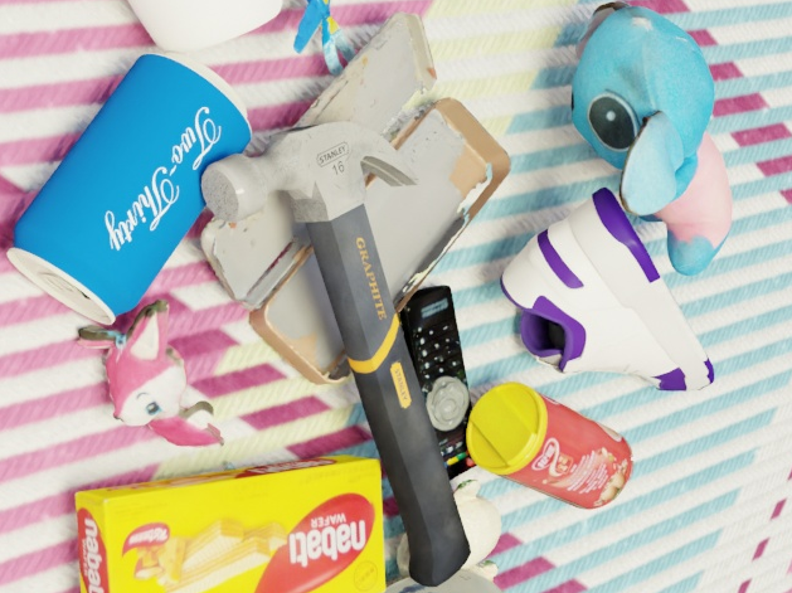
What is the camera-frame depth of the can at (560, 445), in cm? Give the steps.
Edges: (470, 410), (624, 486)
Actual size across the view ≈ 12.6 cm
Size in pixels = √((624 − 470)² + (486 − 410)²) = 172 px
Focal length ≈ 1160 px
Depth = focal length × actual size ÷ size in pixels = 1160 × 12.6 ÷ 172 = 85.0 cm
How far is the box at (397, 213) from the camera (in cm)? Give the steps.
Edges: (423, 27), (218, 281)
Actual size across the view ≈ 21.3 cm
Size in pixels = √((423 − 218)² + (281 − 27)²) = 326 px
Depth = focal length × actual size ÷ size in pixels = 1160 × 21.3 ÷ 326 = 75.8 cm
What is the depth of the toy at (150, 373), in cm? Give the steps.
Edges: (146, 303), (208, 446)
Actual size across the view ≈ 9.1 cm
Size in pixels = √((208 − 146)² + (446 − 303)²) = 156 px
Depth = focal length × actual size ÷ size in pixels = 1160 × 9.1 ÷ 156 = 67.7 cm
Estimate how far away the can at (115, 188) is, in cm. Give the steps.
Edges: (212, 71), (53, 299)
Actual size across the view ≈ 15.8 cm
Size in pixels = √((212 − 53)² + (299 − 71)²) = 278 px
Depth = focal length × actual size ÷ size in pixels = 1160 × 15.8 ÷ 278 = 65.9 cm
